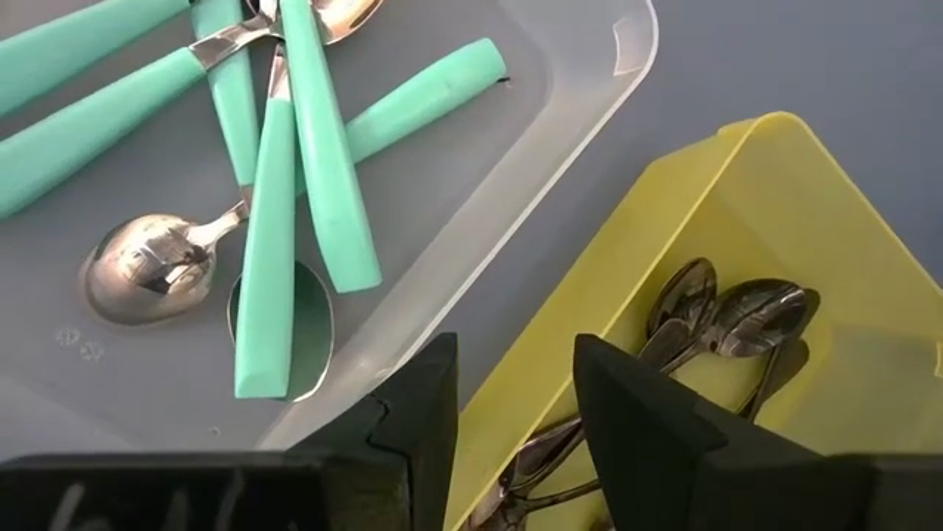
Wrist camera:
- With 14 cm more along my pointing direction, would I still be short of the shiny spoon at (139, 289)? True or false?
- false
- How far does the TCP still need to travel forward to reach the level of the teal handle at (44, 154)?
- 6.6 cm
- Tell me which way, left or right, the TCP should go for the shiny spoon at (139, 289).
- left
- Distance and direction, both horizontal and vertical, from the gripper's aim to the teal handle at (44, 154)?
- left 15.6 cm / up 3.8 cm
